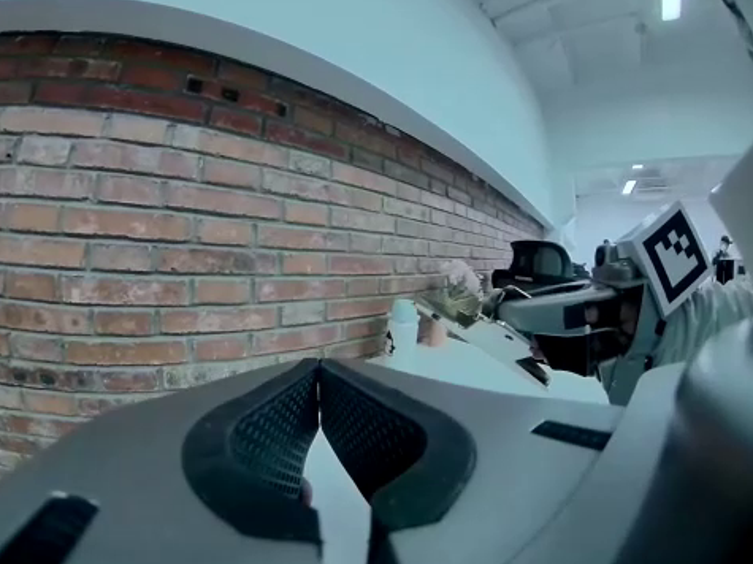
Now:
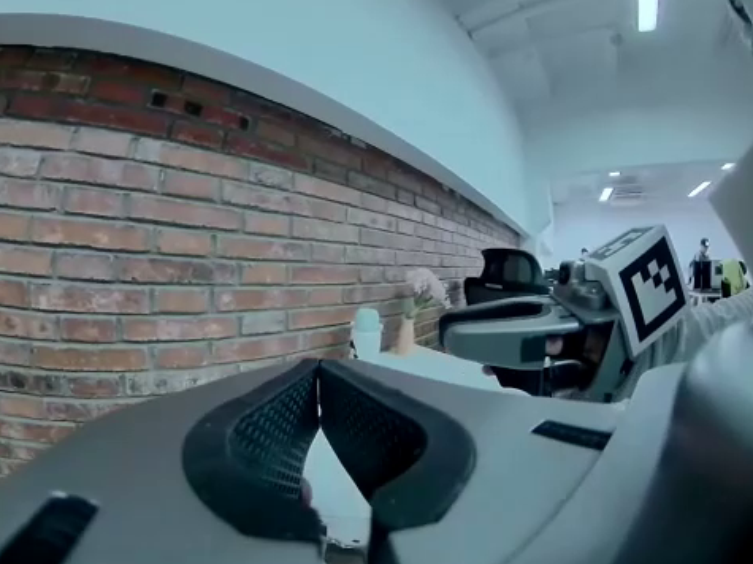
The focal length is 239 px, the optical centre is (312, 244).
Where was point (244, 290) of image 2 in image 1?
[285, 280]
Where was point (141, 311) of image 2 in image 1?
[181, 302]
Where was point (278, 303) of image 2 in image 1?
[318, 293]
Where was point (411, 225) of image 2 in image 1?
[443, 216]
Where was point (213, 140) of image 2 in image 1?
[251, 127]
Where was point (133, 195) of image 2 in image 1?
[172, 183]
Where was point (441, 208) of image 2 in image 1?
[471, 198]
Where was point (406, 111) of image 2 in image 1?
[441, 99]
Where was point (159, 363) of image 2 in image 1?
[198, 356]
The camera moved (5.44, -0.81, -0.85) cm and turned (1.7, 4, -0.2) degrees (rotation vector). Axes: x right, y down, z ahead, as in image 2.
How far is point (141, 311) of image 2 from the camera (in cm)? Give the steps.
Match in image 1: (181, 302)
Lens distortion: too large to triangulate
Depth: about 38.9 cm
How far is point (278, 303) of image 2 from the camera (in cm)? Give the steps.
Match in image 1: (318, 293)
Lens distortion: small
With the camera's turn undone = (318, 293) rotated by (-1.7, -4, 0.2) degrees = (301, 300)
Shift in x = 301 - 278 = 23 px
Pixels from centre = 301 - 312 = -11 px
Depth = (focal length * move right - pixels from centre * move ahead) / shift = (239 * 5.44 - (-11) * (-0.85)) / 23 = (1300.16 - 9.35) / 23 = 1290.81 / 23 = 56.1 cm
